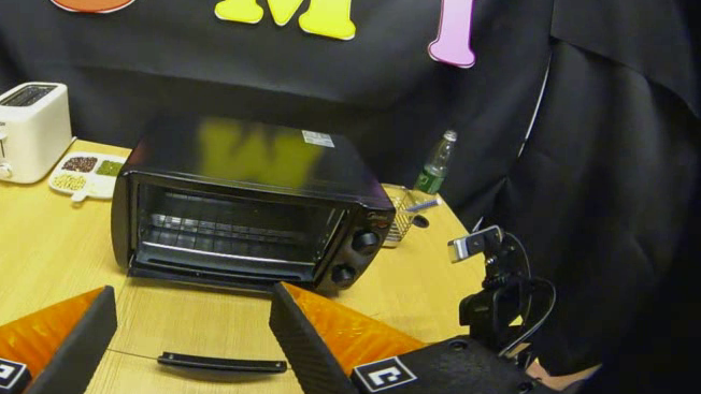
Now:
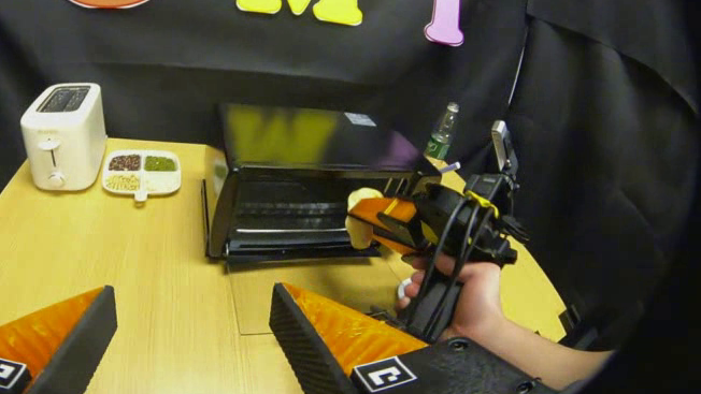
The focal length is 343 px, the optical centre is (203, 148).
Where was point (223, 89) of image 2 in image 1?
[195, 100]
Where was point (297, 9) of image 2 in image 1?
[280, 19]
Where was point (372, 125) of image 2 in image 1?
[330, 145]
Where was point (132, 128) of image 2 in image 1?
[102, 132]
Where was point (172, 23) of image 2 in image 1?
[151, 29]
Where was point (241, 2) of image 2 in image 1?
[220, 10]
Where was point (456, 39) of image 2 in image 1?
[466, 59]
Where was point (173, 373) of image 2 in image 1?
hidden
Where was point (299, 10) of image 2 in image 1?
[283, 20]
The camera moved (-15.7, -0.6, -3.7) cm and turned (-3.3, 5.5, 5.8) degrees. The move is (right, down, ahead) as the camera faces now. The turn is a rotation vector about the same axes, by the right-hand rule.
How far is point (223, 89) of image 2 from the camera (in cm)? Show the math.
Match in image 1: (195, 100)
Lens distortion: too large to triangulate
Depth by eye ≈ 84.8 cm
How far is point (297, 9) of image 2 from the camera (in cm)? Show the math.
Match in image 1: (280, 19)
Lens distortion: too large to triangulate
Depth by eye ≈ 76.7 cm
